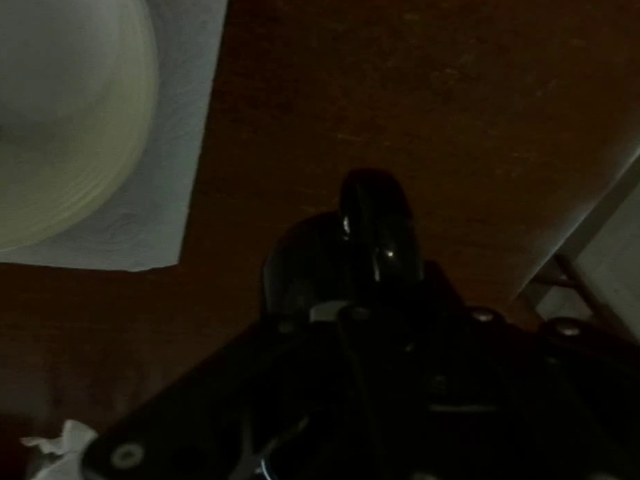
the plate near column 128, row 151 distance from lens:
24.8 cm
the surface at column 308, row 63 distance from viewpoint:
27.4 cm
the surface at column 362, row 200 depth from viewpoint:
16.3 cm
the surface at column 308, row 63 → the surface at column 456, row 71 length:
9.1 cm
